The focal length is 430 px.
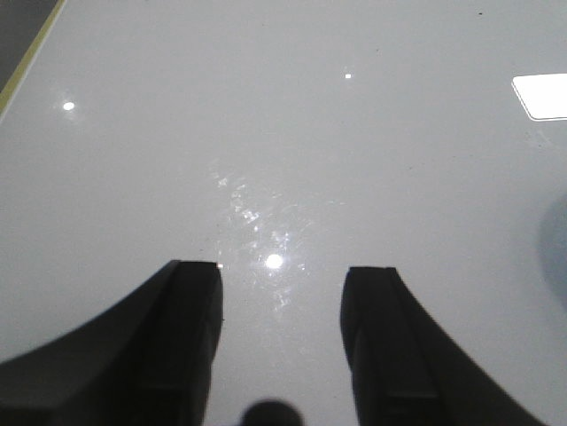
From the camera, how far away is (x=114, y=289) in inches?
14.80

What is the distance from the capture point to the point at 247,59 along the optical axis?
0.579 m

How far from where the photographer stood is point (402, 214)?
40.4cm

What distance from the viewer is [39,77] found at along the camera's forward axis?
23.04 inches

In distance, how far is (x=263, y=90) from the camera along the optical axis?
1.755 ft

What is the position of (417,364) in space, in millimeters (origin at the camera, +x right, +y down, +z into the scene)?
(24, 31, 79)

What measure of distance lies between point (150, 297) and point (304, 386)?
25.4 cm

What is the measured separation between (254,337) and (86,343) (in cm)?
27.8

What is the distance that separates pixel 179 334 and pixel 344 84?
1.571 feet

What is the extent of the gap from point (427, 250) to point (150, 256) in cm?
24.6

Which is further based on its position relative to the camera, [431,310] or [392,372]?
[431,310]

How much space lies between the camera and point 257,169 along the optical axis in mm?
452

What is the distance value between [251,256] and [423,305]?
0.488ft

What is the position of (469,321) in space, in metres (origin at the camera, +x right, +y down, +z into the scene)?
(0.143, 0.099, 0.337)

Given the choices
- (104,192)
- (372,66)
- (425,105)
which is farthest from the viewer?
(372,66)

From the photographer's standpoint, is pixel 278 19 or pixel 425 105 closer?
pixel 425 105

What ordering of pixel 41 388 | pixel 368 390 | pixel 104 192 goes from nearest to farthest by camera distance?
1. pixel 41 388
2. pixel 368 390
3. pixel 104 192

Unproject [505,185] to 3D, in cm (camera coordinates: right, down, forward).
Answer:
(21.0, -0.8, 41.7)

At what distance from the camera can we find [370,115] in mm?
491

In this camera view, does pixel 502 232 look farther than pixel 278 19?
No

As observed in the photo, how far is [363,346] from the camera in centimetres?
8.9

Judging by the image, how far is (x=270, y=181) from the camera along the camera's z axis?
440 millimetres

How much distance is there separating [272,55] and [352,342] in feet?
1.727
